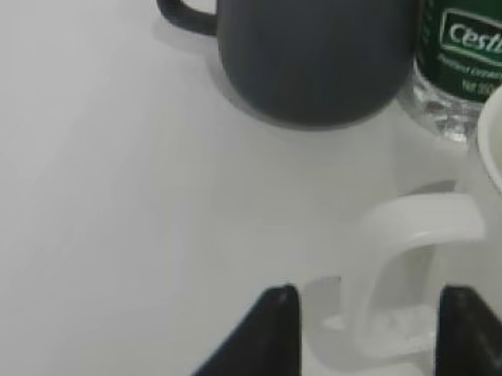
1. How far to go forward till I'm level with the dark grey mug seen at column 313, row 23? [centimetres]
16.6
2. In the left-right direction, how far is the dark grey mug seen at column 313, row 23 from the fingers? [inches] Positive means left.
0.7
